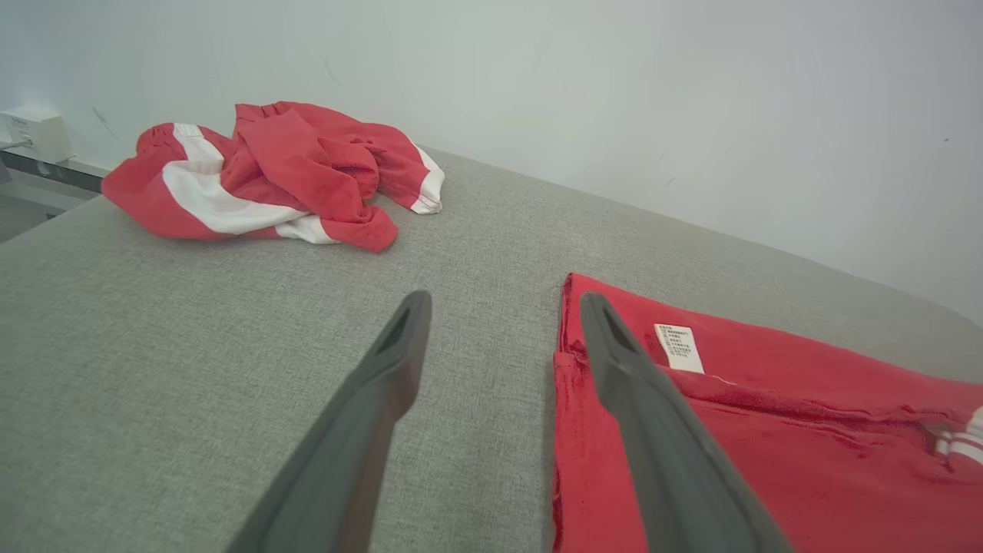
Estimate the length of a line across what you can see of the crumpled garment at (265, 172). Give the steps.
Actual size ≈ 22.1 cm
Opposite edges: (121, 163), (441, 184)
Apparent size = √((441 - 121)² + (184 - 163)²) = 321 px
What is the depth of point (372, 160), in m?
0.281
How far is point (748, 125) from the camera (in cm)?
54.6
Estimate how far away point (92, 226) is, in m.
0.226
